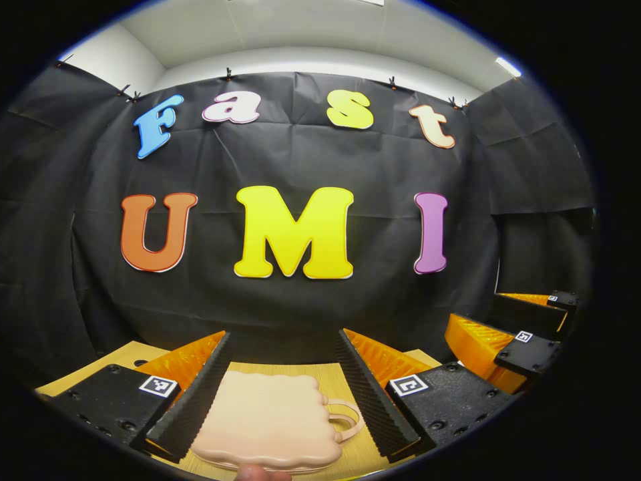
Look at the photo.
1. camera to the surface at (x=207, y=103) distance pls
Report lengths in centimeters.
55.6
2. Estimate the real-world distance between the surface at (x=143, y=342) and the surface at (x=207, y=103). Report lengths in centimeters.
103.6
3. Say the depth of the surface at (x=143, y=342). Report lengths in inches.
18.0
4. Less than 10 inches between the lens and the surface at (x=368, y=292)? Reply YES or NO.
NO.
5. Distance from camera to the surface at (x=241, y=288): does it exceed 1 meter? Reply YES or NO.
NO.
